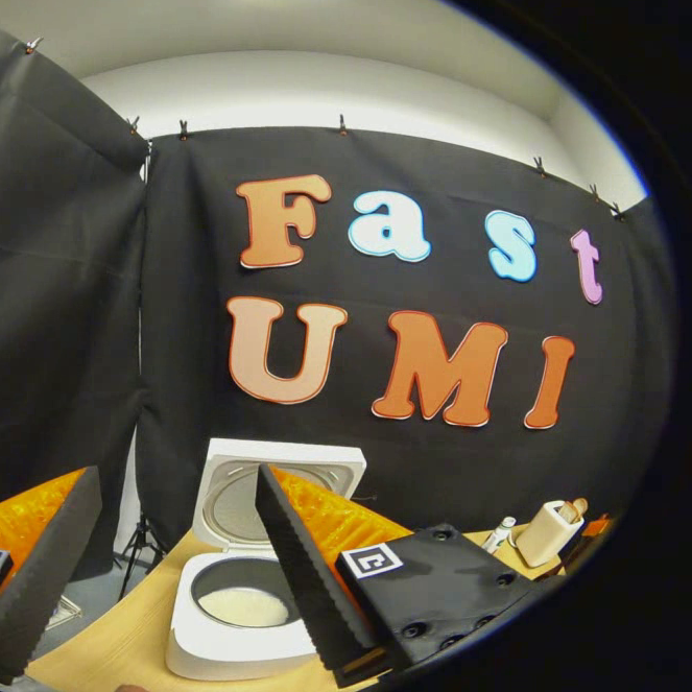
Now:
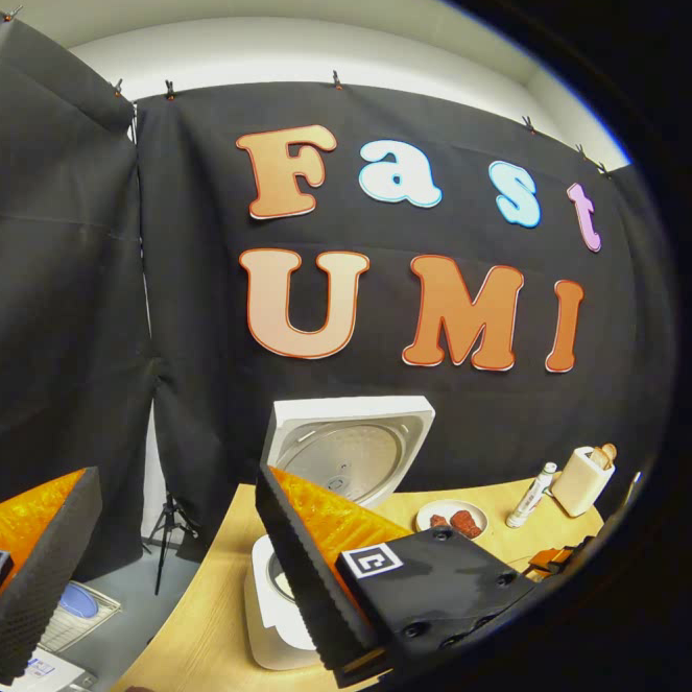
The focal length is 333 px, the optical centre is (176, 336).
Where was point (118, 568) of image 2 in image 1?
[87, 578]
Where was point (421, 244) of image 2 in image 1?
[402, 299]
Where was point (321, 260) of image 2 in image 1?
[302, 312]
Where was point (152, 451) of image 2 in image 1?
[131, 472]
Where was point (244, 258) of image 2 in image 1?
[231, 305]
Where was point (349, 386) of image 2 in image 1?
[317, 431]
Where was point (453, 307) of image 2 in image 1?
[428, 363]
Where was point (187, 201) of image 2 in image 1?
[187, 245]
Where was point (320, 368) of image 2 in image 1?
[293, 413]
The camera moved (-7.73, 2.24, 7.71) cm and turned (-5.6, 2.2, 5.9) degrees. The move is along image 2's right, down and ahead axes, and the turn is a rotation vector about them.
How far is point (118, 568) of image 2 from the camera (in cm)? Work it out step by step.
Same point in image 1: (87, 578)
Lens distortion: too large to triangulate
Depth ≈ 107.5 cm
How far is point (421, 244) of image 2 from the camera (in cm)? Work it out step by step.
Same point in image 1: (402, 299)
Lens distortion: too large to triangulate
Depth ≈ 65.7 cm
